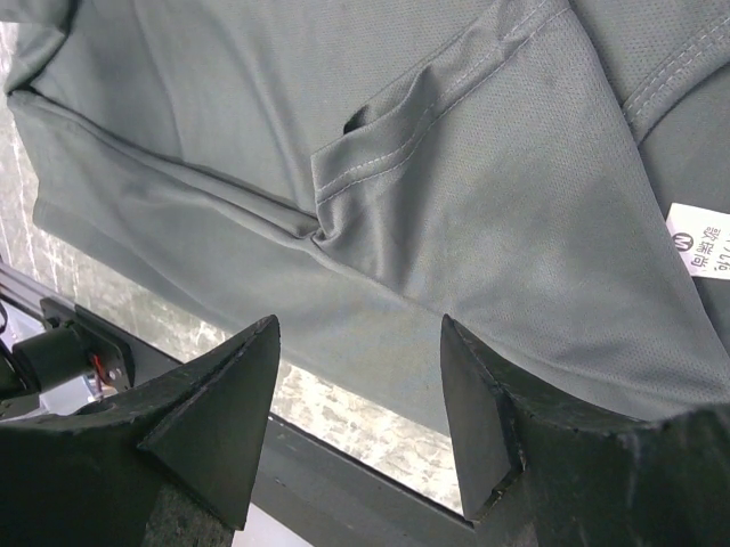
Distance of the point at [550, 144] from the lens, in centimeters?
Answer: About 16.9 cm.
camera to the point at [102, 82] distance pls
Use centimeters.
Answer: That's 33.4 cm.
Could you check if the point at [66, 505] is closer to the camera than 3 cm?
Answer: no
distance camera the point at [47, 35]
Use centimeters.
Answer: 35.7 cm or so.
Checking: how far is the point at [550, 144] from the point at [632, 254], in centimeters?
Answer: approx 5.1 cm
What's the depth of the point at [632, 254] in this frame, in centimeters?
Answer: About 16.5 cm from the camera.
